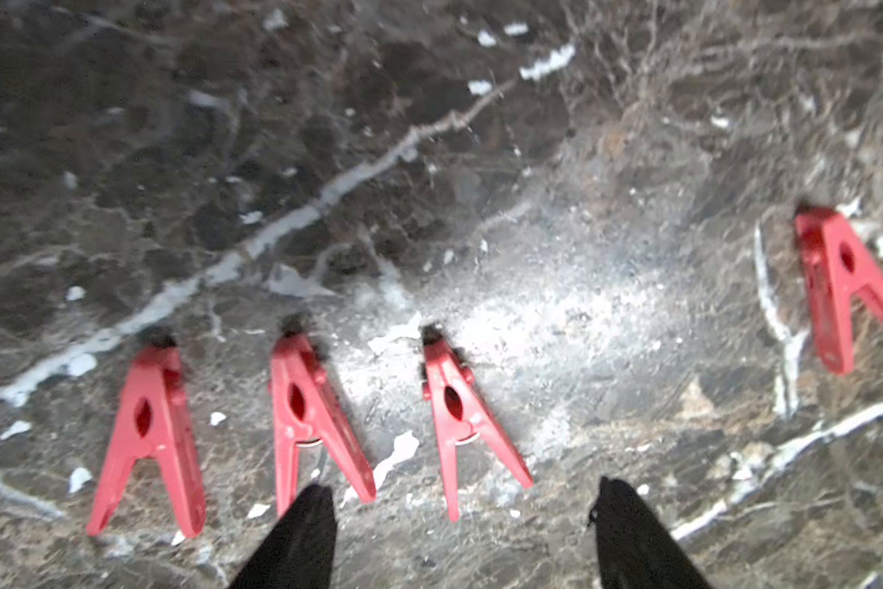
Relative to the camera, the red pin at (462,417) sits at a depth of 15 centimetres.
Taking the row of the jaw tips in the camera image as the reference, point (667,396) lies above it.
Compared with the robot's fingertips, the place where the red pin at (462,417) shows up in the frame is higher.
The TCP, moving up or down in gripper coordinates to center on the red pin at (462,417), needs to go 3 centimetres down.
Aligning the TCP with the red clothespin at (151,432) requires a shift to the left.
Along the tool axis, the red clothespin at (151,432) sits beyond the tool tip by 4 centimetres.
